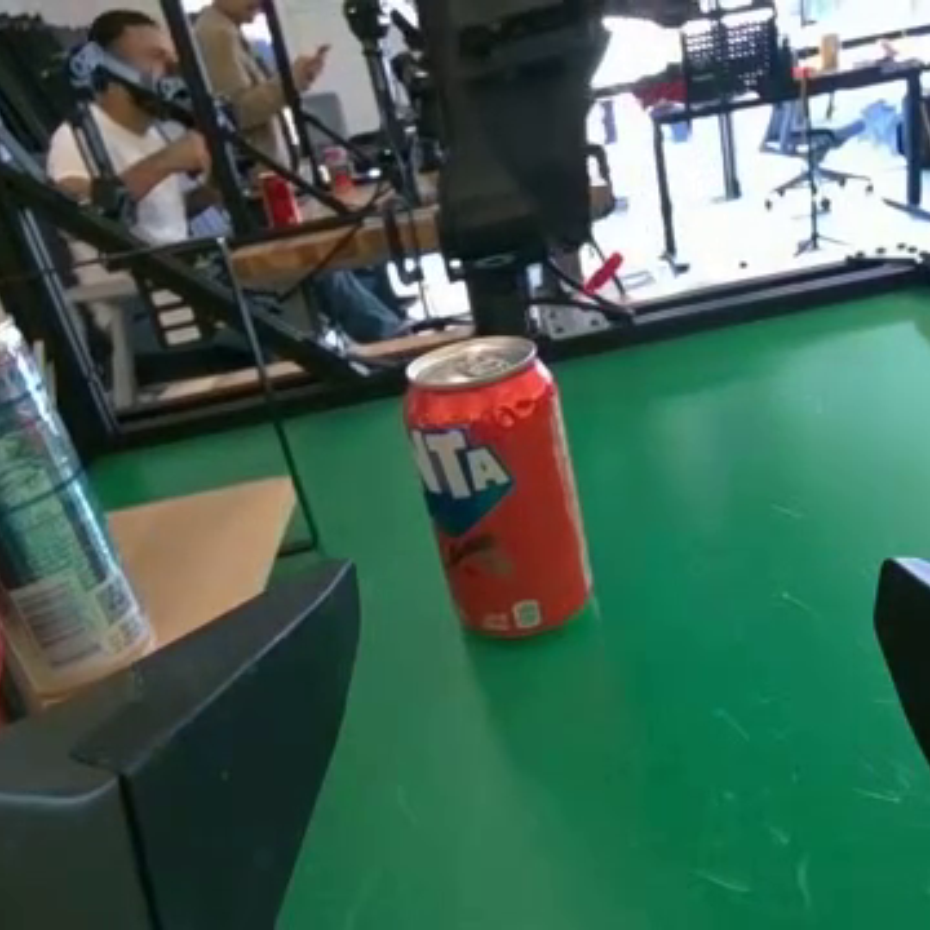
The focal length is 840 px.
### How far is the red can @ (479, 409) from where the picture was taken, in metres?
0.328 metres

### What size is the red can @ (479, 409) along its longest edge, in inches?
5.1 inches

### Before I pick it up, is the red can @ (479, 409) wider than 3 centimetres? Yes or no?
Yes

